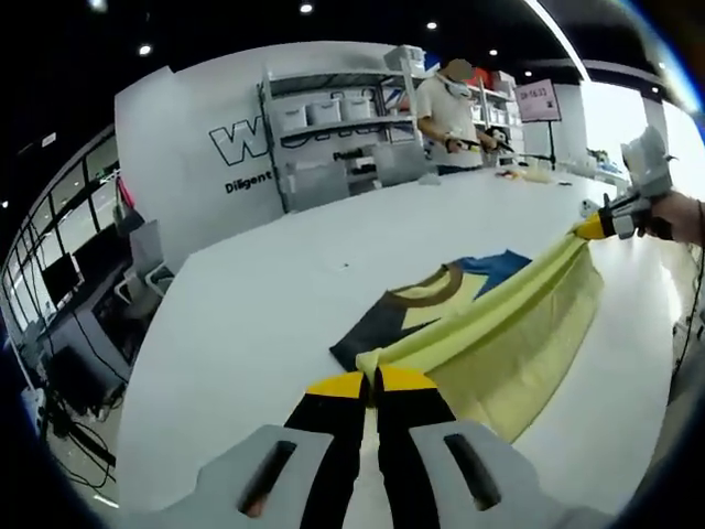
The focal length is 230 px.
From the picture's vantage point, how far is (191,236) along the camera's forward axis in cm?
204.2

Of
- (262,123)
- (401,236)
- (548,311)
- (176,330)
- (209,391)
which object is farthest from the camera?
(262,123)

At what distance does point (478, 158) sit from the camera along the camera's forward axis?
134.6 centimetres

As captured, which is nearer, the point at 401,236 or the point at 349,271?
the point at 349,271

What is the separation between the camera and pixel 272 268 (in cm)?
50.9

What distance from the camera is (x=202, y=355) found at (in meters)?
0.281

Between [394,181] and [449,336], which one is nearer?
[449,336]

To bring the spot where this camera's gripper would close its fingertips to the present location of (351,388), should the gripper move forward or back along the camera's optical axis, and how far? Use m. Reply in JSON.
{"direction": "back", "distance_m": 0.036}

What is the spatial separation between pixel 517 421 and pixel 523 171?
144.4cm

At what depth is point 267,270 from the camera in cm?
50.5

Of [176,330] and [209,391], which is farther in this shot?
[176,330]

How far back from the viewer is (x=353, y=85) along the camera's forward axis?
227.7 cm

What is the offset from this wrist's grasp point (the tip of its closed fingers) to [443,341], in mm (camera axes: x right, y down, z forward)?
(55, -3, 8)

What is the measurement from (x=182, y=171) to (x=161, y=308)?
7.148 ft

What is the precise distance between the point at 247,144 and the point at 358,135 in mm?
1363

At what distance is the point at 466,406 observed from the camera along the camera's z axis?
0.484 ft

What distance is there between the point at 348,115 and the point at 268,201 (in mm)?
1256

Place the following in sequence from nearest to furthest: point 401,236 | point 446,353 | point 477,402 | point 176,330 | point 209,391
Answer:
point 446,353 → point 477,402 → point 209,391 → point 176,330 → point 401,236

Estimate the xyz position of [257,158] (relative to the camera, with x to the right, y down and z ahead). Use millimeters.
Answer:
(-1098, -1150, 2189)

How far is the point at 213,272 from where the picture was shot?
1.835 feet

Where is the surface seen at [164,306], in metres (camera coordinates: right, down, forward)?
(-0.494, 0.109, 0.438)

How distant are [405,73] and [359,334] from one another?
110.40 inches

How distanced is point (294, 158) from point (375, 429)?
268.7 cm

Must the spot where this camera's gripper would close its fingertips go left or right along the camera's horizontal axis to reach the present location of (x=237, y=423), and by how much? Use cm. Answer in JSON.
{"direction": "left", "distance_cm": 12.7}

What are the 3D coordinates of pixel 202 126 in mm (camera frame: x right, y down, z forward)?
(-1654, -1459, 1742)

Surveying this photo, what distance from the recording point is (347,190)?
1902 millimetres

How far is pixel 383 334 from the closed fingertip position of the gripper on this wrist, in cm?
15.3
